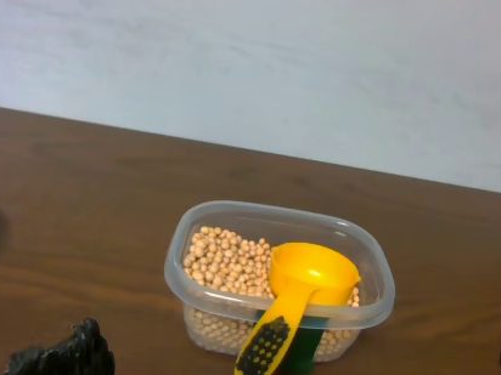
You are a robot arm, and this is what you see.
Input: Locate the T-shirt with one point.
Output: T-shirt not visible.
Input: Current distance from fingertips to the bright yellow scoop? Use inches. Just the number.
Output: 6.2
